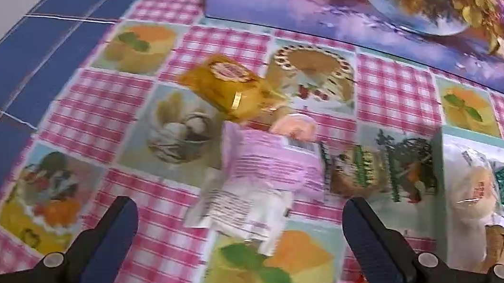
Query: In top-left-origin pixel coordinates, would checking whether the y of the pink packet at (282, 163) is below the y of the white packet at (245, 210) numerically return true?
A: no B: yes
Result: B: yes
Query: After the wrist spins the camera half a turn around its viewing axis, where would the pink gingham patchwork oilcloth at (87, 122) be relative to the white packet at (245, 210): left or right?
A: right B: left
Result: A: right
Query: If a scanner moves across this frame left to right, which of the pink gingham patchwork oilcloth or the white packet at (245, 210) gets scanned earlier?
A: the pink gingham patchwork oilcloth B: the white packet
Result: A: the pink gingham patchwork oilcloth
